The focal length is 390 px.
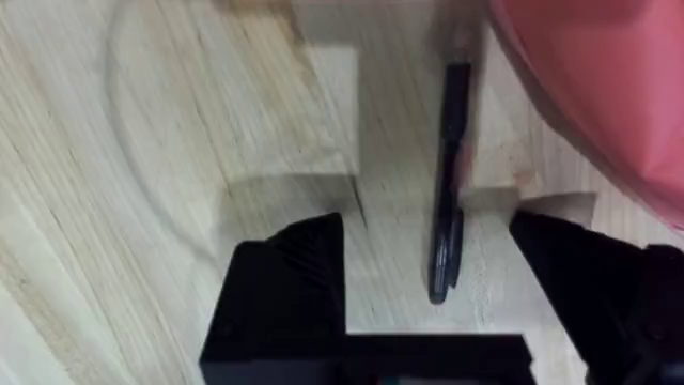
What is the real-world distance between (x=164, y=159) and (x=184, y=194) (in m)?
0.021

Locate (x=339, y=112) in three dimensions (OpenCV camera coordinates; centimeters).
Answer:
(0.0, -4.1, 19.3)

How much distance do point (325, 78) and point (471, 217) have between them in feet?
0.346

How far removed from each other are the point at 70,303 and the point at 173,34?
0.594 ft

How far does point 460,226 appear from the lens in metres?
0.207

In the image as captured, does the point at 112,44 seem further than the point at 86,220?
No

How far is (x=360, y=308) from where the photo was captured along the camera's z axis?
23.3 centimetres

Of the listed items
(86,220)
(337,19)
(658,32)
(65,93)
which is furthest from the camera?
(86,220)

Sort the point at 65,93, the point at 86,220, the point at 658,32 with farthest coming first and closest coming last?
the point at 86,220
the point at 65,93
the point at 658,32

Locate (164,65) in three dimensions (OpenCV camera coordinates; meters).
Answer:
(-0.085, -0.064, 0.190)

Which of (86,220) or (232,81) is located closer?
(232,81)

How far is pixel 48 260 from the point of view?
0.770 ft

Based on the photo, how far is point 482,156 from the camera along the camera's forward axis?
0.643ft

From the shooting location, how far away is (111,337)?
25.3 centimetres

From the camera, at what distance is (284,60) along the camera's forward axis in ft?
0.608

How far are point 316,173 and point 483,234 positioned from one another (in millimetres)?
96

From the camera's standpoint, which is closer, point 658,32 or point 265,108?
point 658,32

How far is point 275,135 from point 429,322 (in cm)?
14.2

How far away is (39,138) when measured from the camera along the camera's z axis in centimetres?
20.7

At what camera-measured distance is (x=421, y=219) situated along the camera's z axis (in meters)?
0.210

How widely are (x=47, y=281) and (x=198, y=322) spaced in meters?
0.096

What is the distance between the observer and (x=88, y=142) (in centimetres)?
20.6

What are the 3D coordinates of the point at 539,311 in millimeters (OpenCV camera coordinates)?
(117, 67, 227)
